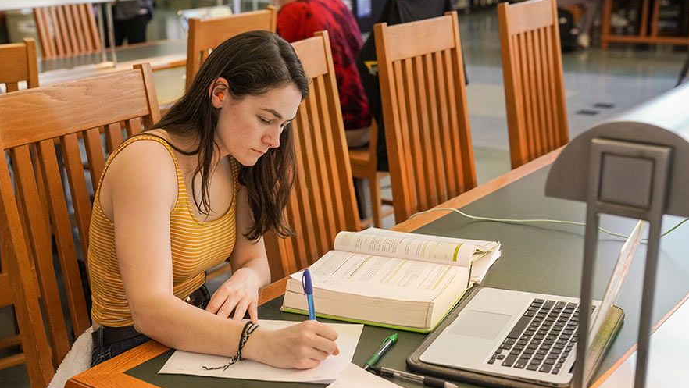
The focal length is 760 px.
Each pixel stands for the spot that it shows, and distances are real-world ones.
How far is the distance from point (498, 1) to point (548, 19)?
8506mm

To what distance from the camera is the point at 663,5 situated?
7234 millimetres

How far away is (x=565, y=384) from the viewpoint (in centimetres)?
91

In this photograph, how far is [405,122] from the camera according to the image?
1.84m

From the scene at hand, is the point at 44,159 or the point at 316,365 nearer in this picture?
the point at 316,365

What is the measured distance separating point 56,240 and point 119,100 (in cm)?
28

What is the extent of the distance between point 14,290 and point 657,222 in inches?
39.7

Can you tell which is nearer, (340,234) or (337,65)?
(340,234)

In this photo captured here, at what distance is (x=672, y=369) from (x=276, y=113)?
67 cm

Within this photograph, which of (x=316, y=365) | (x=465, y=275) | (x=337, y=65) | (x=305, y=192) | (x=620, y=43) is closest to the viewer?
(x=316, y=365)

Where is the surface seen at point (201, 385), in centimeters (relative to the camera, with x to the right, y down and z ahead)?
(-18, 24, 96)

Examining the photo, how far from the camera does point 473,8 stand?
1021 cm

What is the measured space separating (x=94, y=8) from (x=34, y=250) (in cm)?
467

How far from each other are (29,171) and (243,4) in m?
2.72

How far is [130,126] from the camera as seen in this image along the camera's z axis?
1415 mm

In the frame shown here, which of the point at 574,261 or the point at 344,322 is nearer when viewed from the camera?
the point at 344,322

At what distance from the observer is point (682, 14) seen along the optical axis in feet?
23.7

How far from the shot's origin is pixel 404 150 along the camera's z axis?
6.05ft

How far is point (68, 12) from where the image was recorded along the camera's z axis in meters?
3.72

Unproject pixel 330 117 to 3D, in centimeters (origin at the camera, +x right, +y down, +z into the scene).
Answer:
(-3, -17, 168)

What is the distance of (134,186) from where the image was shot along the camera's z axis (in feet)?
3.70

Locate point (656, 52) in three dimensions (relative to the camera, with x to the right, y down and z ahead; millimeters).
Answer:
(2928, -1327, 7235)

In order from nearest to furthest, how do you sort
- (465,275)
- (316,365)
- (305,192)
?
(316,365), (465,275), (305,192)
